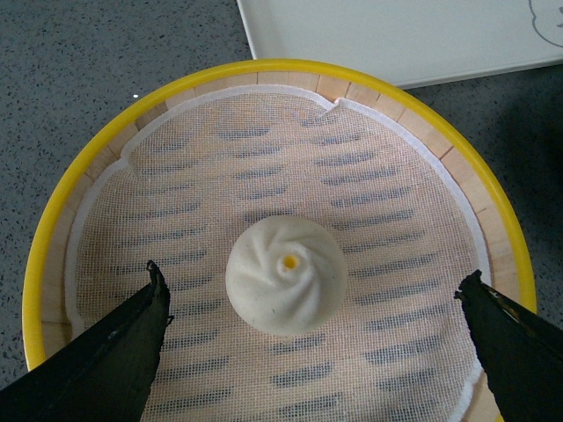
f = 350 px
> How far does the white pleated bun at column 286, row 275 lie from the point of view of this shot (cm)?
Estimated at 14 centimeters.
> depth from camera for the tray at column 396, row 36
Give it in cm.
Approximately 28 centimeters.
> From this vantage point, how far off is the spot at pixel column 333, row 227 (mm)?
Estimated at 191 millimeters.
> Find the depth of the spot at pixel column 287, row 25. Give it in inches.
Estimated at 11 inches.
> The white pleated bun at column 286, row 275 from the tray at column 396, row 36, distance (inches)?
About 9 inches apart.
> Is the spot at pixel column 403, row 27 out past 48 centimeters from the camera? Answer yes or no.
no
